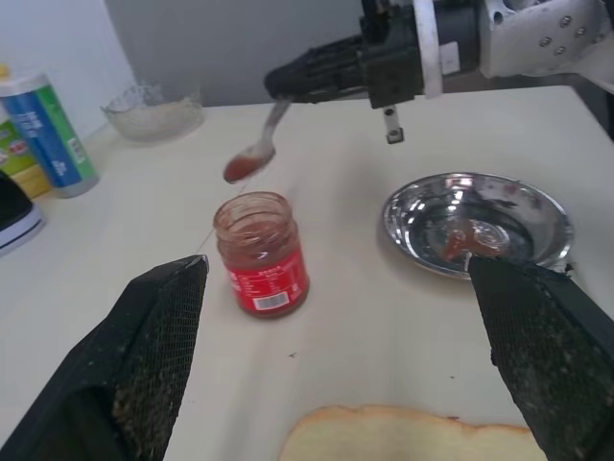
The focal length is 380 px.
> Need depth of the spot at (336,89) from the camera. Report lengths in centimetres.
~25.0 cm.
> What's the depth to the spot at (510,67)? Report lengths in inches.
~8.7 in.
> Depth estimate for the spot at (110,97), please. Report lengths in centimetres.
~76.0 cm.
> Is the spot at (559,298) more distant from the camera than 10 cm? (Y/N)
N.
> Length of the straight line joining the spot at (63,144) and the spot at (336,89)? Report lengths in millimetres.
~422 mm.
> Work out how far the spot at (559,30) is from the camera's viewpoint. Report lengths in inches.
~8.1 in.
